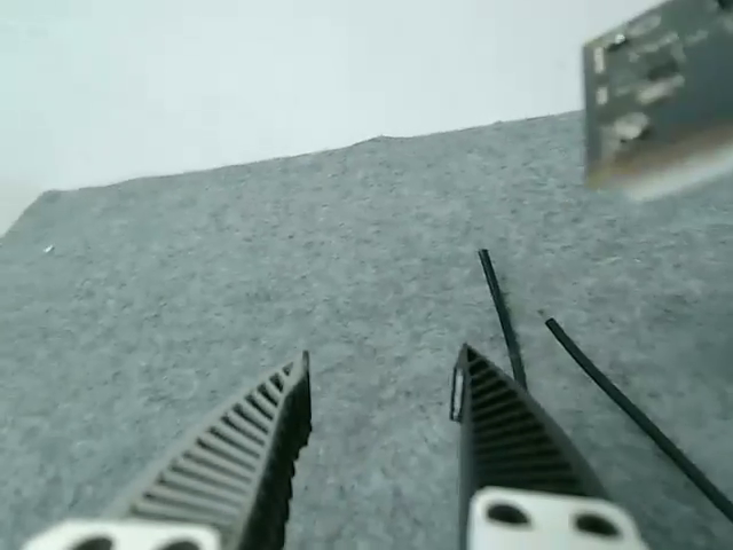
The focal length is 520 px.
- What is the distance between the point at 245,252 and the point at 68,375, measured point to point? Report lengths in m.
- 0.14 meters
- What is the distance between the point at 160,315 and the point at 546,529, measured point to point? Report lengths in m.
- 0.33 meters
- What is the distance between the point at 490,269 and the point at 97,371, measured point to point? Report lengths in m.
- 0.25 meters
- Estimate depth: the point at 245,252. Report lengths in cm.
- 39 centimeters
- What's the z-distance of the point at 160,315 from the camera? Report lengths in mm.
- 355 millimeters
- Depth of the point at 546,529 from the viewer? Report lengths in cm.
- 7 centimeters
